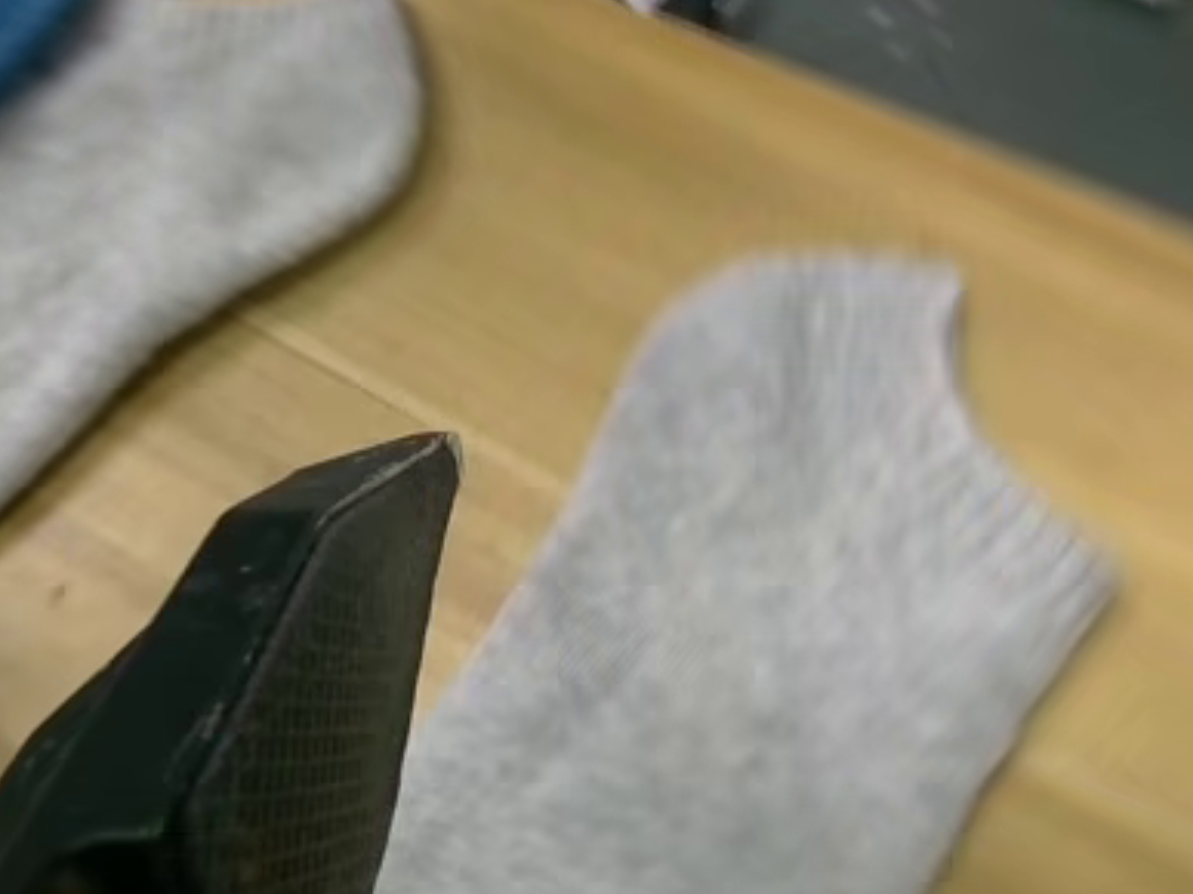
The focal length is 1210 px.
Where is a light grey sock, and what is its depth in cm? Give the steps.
Position in the image: (688, 787)
Opposite edges: (512, 601), (947, 852)
Span in pixels = √((947 - 512)² + (852 - 601)²) = 502 px
Actual span ≈ 7.9 cm
Depth = focal length · actual span / span in pixels = 1210 · 7.9 / 502 = 19.0 cm
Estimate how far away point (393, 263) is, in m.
0.238
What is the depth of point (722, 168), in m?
0.242
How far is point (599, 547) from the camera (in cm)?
20.2
